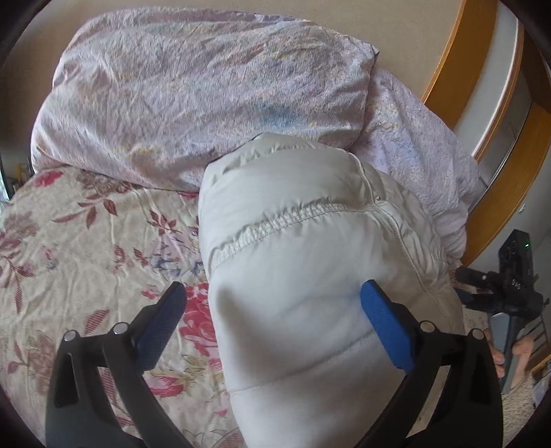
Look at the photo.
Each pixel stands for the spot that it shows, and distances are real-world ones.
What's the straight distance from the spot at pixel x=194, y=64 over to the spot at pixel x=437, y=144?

49.3 centimeters.

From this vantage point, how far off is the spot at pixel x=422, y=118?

32.6 centimeters.

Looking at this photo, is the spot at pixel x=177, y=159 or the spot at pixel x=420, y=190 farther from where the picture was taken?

The spot at pixel x=420, y=190.

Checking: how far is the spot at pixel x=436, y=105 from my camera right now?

37.2 centimeters.

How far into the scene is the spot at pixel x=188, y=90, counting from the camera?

23.9 centimeters.

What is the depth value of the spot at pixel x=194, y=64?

22.5 centimeters.

